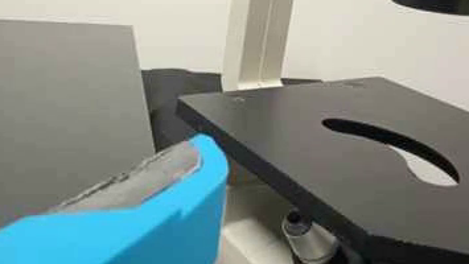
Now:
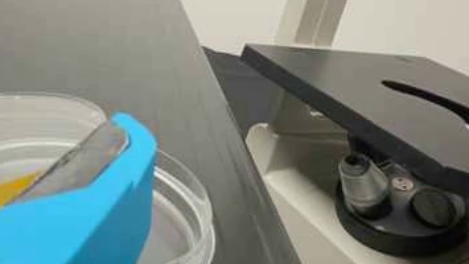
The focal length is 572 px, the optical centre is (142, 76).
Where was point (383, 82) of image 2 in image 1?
[325, 122]
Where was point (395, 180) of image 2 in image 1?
hidden
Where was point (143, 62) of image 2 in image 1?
[74, 131]
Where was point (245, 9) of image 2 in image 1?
[221, 26]
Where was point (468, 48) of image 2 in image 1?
[454, 34]
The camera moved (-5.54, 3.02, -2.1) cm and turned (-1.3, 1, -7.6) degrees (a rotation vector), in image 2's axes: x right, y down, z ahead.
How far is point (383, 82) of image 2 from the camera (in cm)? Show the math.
Same point in image 1: (325, 122)
Lens distortion: small
Without the rotation = (325, 122) rotated by (1.3, -1, 7.6) degrees = (307, 132)
Parallax in x = 307 − 383 = -76 px
Pixels from centre = 307 − 142 = 165 px
Depth = (focal length × move right − pixels from centre × move ahead) ÷ parallax = (572 × (-5.54) − 165 × (-2.1)) ÷ (-76) = (-3168.88 − (-346.5)) ÷ (-76) = -2822.38 ÷ (-76) = 37.1 cm
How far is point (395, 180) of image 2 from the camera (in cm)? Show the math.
Same point in image 1: hidden, so can't triangulate
Estimated depth ≈ 36.2 cm
